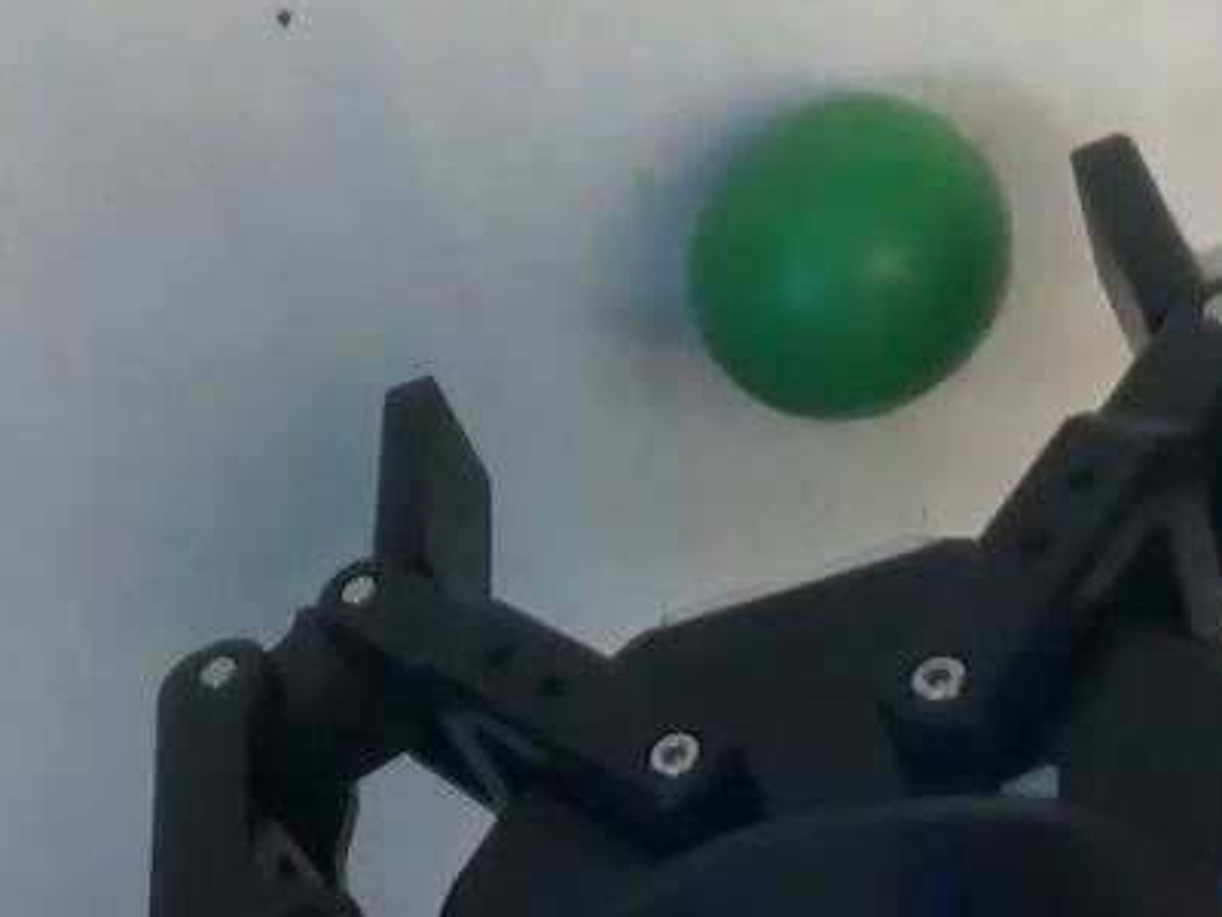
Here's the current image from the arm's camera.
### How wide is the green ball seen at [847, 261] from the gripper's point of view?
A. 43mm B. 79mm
A.

